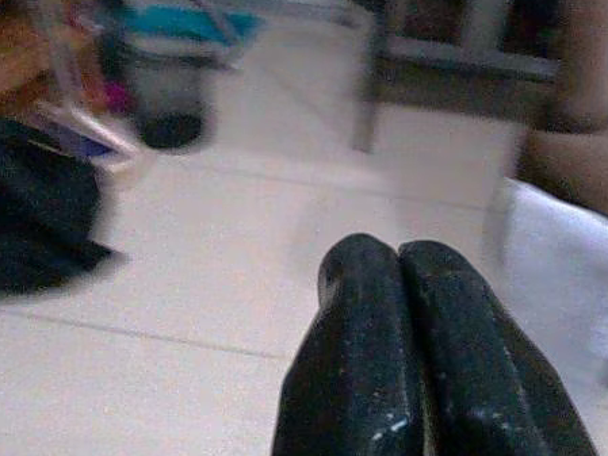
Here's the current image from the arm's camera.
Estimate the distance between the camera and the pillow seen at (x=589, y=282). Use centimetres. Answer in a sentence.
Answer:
The range from the camera to the pillow seen at (x=589, y=282) is 73.4 cm.
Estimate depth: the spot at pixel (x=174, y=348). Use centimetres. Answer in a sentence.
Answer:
The camera is separated from the spot at pixel (x=174, y=348) by 98.5 cm.
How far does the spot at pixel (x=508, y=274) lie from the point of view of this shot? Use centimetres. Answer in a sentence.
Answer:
Looking through the camera, the spot at pixel (x=508, y=274) is about 80.7 cm away.
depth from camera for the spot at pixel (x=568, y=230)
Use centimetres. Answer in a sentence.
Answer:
From the lens, the spot at pixel (x=568, y=230) is about 74.8 cm away.
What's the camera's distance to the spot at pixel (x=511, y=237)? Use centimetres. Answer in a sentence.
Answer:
The z-distance from the camera to the spot at pixel (x=511, y=237) is 80.7 cm.
